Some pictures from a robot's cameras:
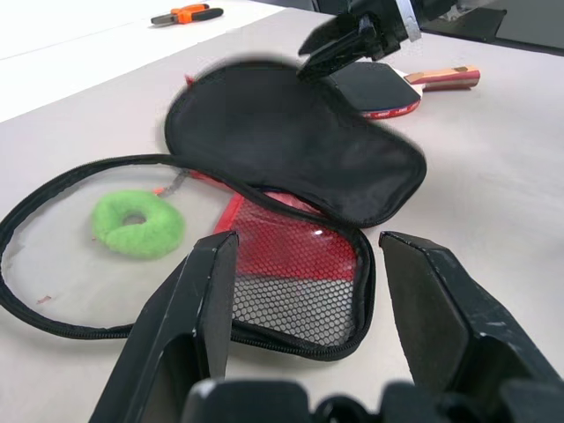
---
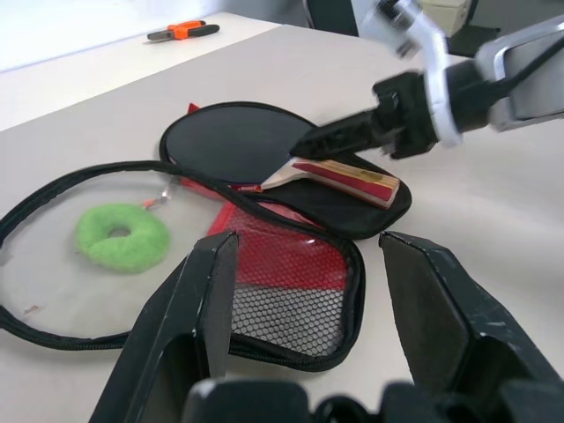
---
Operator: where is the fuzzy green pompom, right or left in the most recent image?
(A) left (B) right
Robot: (A) left
